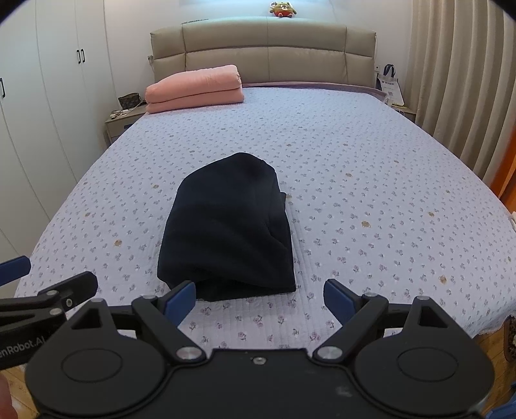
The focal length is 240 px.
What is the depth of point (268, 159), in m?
0.784
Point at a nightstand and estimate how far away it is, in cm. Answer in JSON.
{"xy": [117, 125], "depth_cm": 170.7}
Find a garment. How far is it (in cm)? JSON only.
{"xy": [226, 236], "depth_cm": 41.4}
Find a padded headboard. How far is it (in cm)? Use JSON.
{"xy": [267, 48], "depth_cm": 159.5}
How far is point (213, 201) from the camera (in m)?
0.461
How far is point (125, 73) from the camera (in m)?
1.730
